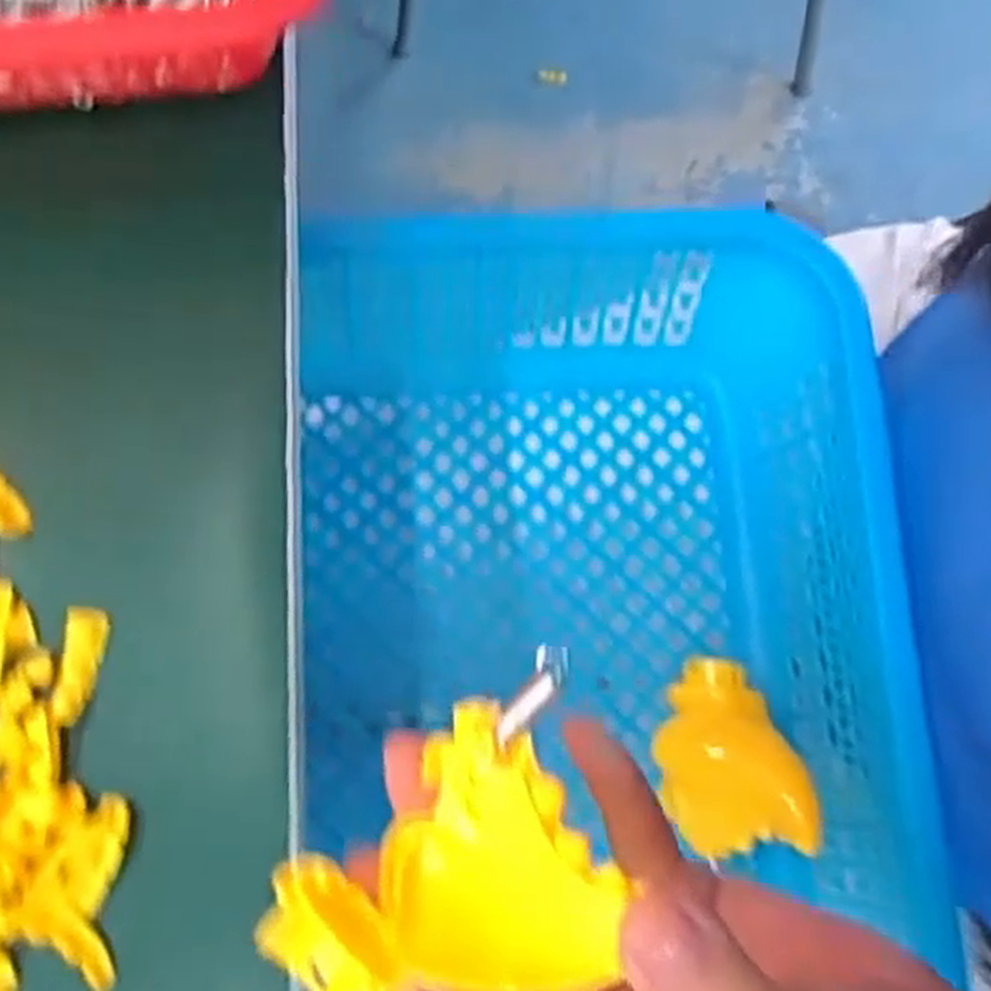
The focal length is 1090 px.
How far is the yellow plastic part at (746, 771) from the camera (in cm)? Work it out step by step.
Opposite edges: (689, 660), (814, 857)
Actual size ≈ 8.2 cm
Size in the image = √((814 − 689)² + (857 − 660)²) = 233 px
Distance = focal length × actual size ÷ size in the image = 1090 × 8.2 ÷ 233 = 38.4 cm
